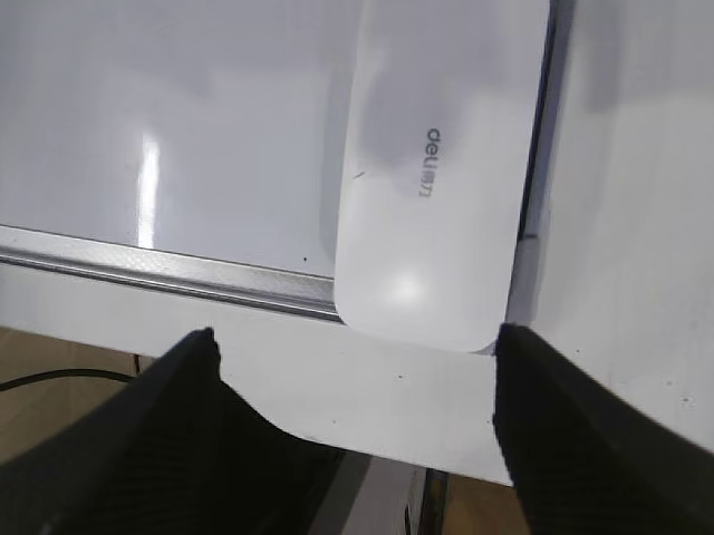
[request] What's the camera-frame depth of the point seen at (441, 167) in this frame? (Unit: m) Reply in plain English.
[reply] It's roughly 0.183 m from the lens.
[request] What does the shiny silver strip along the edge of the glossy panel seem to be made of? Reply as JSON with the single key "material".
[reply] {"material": "metal"}
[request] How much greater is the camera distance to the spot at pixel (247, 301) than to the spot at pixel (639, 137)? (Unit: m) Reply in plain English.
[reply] The spot at pixel (247, 301) is 0.040 m farther back.
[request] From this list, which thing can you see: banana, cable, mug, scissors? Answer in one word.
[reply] Cable
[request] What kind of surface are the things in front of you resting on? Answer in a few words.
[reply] A white tabletop
